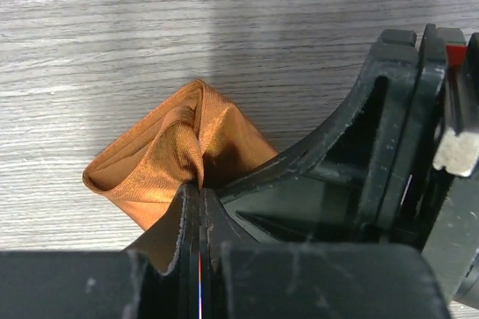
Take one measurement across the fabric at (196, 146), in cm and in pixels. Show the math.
Actual size ≈ 7.0 cm
Endpoints: (120, 208), (241, 111)
Size in pixels = √((241 − 120)² + (208 − 111)²) = 155 px
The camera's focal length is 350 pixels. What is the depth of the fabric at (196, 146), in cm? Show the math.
Distance from the camera = focal length × actual size / size in pixels = 350 × 7.0 / 155 = 15.8 cm
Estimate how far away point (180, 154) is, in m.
0.144
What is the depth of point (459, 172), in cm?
6.8
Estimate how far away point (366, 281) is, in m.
0.032
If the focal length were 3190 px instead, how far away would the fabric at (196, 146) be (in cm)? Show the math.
Distance from the camera = focal length × actual size / size in pixels = 3190 × 7.0 / 155 = 144.1 cm
